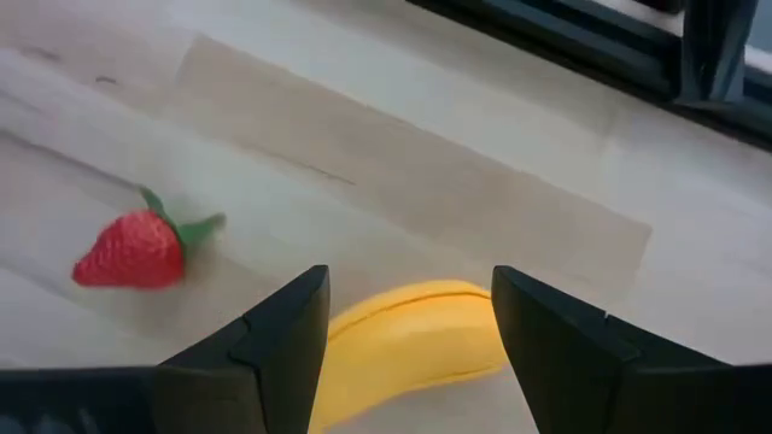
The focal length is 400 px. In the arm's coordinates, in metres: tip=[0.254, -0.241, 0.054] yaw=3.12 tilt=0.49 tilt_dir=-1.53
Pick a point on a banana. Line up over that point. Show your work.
Banana: pixel (414, 341)
Going straight down, the gripper lands at: (413, 275)
Gap right in the image ~ -0.002 m
Gap up in the image ~ -0.023 m
Image right, in the arm's axes = (cos(yaw), sin(yaw)) = (cos(3.12), sin(3.12)) = (-1.000, 0.022)
Image up, in the arm's axes = (-sin(yaw), cos(yaw)) = (-0.022, -1.000)
Move = gap right * image right + gap up * image up = -0.002 * (-1.000, 0.022) + (-0.023) * (-0.022, -1.000) = (0.003, 0.023) m
New position = tip + move = (0.254, -0.241) + (0.003, 0.023) = (0.257, -0.218) m
Length of the move = sqrt(0.003**2 + 0.023**2) = 0.023 m
Lined up before the move (within 0.02 m)? 0.023 >= 0.02, so no
